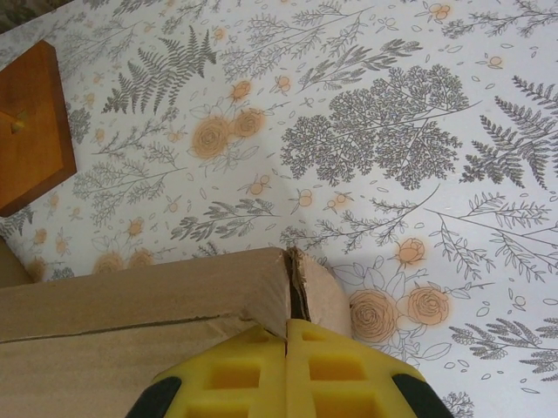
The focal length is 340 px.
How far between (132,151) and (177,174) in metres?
0.07

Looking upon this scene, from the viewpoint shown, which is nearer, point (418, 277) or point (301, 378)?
point (301, 378)

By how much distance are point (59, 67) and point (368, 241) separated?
18.34 inches

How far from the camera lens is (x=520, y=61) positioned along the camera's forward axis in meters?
0.25

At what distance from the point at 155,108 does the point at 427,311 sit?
0.33 m

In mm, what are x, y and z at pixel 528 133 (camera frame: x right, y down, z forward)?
(177, -54, 241)

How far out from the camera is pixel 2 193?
40.6 cm

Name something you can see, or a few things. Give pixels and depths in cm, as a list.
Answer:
- orange wooden block (30, 131): 41.4 cm

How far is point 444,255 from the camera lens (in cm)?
24.2

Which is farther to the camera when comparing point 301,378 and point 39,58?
point 39,58

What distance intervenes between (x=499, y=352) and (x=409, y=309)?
0.06m

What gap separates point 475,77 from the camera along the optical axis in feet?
0.86

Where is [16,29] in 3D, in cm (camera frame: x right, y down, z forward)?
(-40.5, -27.4, 51.5)

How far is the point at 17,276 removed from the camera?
36.7 centimetres

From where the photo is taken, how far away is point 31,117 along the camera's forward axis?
0.42 m

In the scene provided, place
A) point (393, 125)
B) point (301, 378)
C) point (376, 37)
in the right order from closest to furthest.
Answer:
point (301, 378) → point (393, 125) → point (376, 37)

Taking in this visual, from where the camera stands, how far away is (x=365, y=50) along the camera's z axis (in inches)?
11.86

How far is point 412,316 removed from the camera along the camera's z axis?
240 mm
